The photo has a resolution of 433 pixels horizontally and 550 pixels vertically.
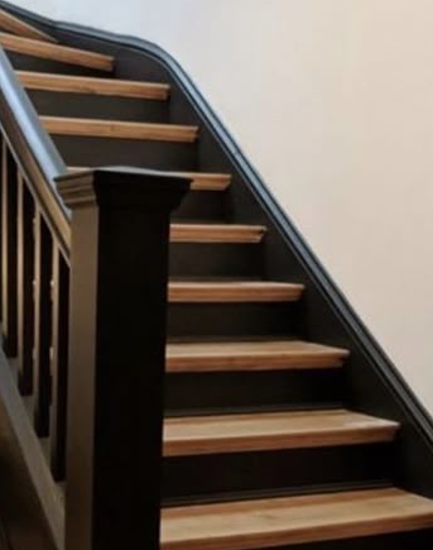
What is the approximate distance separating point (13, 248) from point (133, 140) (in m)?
1.35

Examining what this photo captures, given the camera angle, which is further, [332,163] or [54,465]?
[332,163]

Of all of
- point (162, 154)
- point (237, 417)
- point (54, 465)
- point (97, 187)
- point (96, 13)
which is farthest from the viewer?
point (96, 13)

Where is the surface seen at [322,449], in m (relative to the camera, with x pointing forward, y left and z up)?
(2.80, -0.31, -0.51)

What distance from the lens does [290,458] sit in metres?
2.75

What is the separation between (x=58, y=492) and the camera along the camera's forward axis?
6.76ft

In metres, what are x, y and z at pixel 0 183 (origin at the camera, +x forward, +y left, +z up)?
(2.46, 0.54, 0.22)

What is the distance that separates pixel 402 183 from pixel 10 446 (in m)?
1.40

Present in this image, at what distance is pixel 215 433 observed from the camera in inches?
105

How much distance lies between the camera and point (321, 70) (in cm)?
328

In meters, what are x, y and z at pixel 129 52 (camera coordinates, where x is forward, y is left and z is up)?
(4.31, 0.38, 0.95)

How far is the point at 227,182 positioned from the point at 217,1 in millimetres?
720

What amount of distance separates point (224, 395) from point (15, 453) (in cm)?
87

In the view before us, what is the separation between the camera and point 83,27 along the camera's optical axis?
15.4 feet

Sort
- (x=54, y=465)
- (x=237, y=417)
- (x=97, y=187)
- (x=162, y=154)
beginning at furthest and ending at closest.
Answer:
1. (x=162, y=154)
2. (x=237, y=417)
3. (x=54, y=465)
4. (x=97, y=187)

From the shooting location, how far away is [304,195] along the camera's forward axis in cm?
334

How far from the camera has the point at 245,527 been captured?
240 centimetres

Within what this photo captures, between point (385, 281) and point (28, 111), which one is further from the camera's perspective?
point (385, 281)

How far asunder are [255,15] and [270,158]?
53 centimetres

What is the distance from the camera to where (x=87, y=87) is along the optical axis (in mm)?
3877

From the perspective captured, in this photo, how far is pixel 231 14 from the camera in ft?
12.4

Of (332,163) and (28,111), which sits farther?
(332,163)

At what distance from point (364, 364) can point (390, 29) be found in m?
1.01
